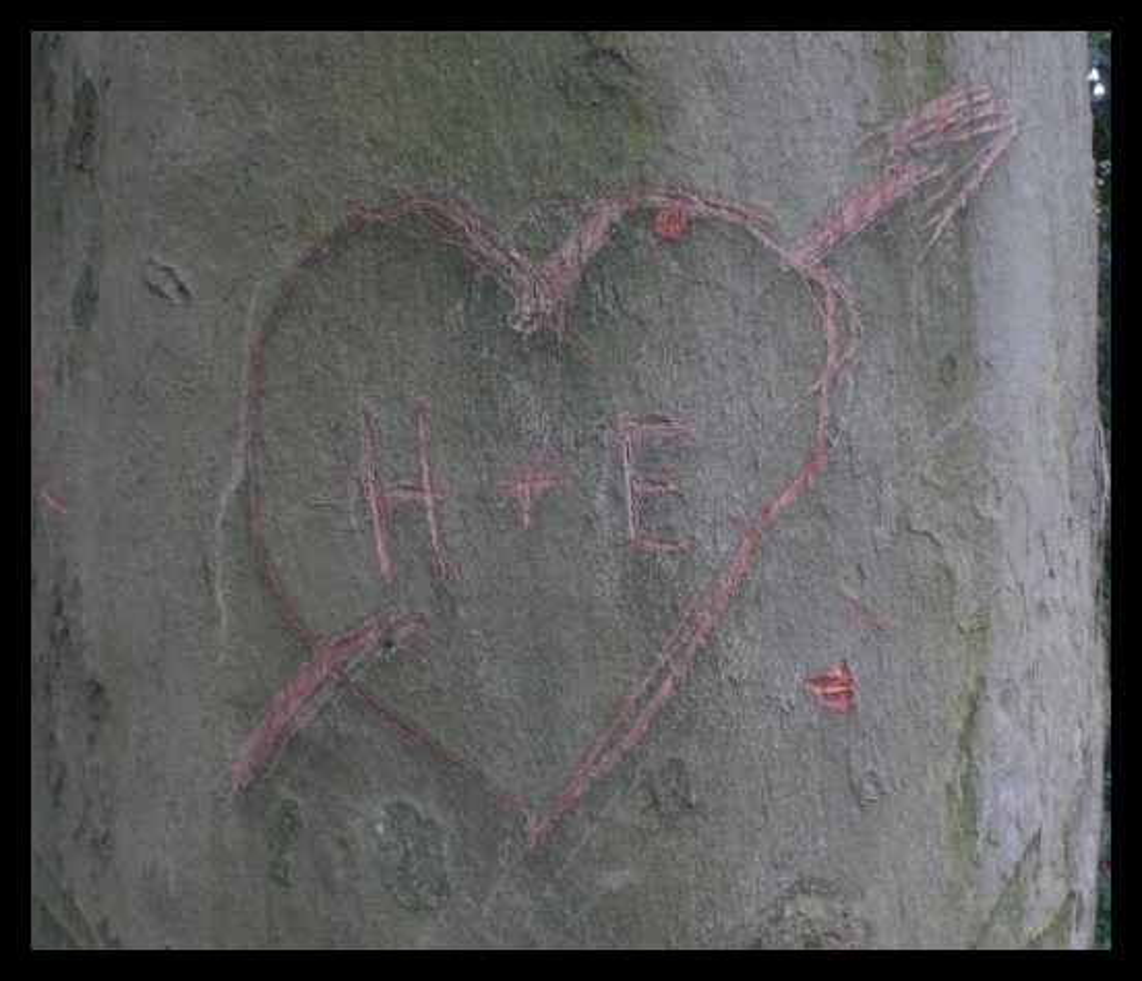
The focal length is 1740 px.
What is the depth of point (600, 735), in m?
0.60
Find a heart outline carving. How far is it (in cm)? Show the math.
Location: (549, 311)
Opposite edges: (226, 789), (989, 87)
Apparent span = sqrt((989 - 226)^2 + (789 - 87)^2) = 1037 px
Actual span: about 36.4 cm
Distance = focal length * actual span / apparent span = 1740 * 36.4 / 1037 = 61.1 cm
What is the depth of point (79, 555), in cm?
64.6
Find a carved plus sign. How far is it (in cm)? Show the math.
Location: (528, 485)
Opposite edges: (489, 499), (557, 470)
Apparent span = sqrt((557 - 489)^2 + (499 - 470)^2) = 74 px
Actual span: about 2.6 cm
Distance = focal length * actual span / apparent span = 1740 * 2.6 / 74 = 61.1 cm
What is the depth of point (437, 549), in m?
0.61
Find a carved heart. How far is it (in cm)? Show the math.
Location: (547, 456)
Opposite edges: (224, 779), (994, 90)
Apparent span = sqrt((994 - 224)^2 + (779 - 90)^2) = 1033 px
Actual span: about 36.0 cm
Distance = focal length * actual span / apparent span = 1740 * 36.0 / 1033 = 60.6 cm
